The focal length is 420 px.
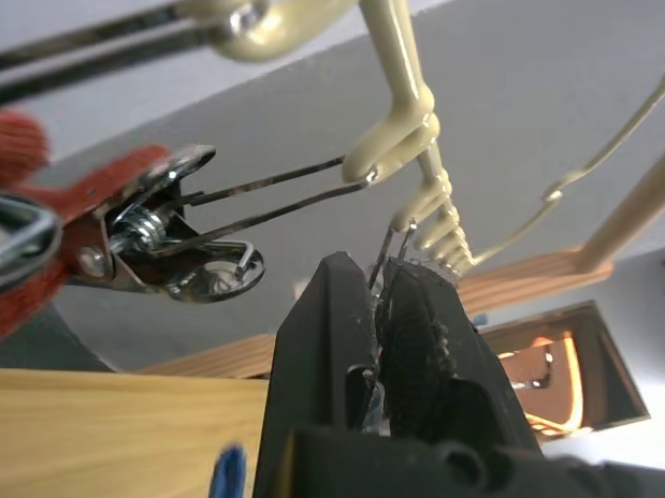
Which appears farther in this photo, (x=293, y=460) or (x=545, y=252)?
(x=545, y=252)

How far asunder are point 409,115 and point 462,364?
52 mm

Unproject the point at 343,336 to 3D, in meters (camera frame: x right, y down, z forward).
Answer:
(0.002, 0.014, 0.068)

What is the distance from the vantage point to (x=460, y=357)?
0.066m

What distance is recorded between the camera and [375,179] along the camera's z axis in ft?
0.336

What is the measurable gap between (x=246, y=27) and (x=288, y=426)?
0.061 metres

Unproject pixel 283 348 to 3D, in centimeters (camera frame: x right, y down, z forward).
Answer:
(-0.9, 1.7, 7.3)

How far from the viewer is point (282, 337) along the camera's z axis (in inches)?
2.99

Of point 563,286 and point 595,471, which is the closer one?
point 595,471

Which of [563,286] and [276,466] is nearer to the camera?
[276,466]

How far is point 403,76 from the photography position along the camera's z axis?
0.084 meters

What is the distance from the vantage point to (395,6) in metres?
0.070

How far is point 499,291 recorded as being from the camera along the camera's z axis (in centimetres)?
50.2

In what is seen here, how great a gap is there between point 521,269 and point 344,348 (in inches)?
19.31

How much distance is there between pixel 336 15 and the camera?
68 millimetres

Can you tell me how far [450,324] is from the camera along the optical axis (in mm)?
72

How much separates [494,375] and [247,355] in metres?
0.565

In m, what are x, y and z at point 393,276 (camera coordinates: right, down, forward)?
(0.013, 0.006, 0.090)

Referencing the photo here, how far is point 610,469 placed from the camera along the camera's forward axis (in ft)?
0.167

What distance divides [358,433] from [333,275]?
3.7 cm

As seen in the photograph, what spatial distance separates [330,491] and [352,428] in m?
0.019
